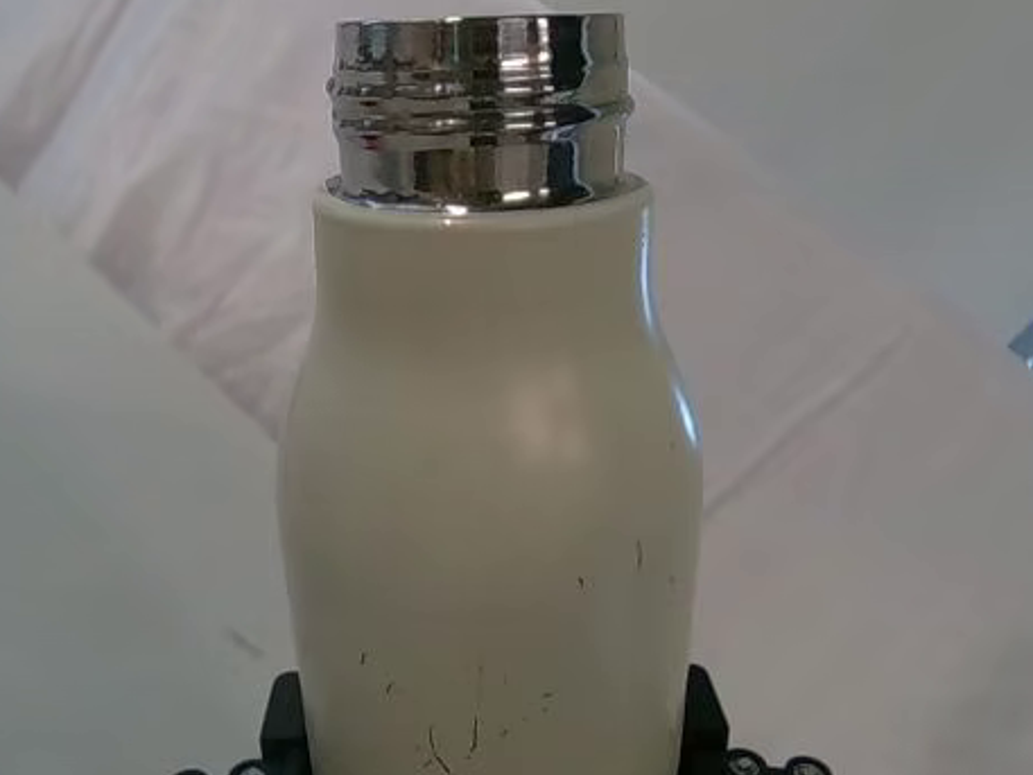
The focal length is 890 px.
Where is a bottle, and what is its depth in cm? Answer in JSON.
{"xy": [491, 462], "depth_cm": 12.0}
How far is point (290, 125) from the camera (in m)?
0.597
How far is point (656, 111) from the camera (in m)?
0.525
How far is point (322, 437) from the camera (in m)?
0.131
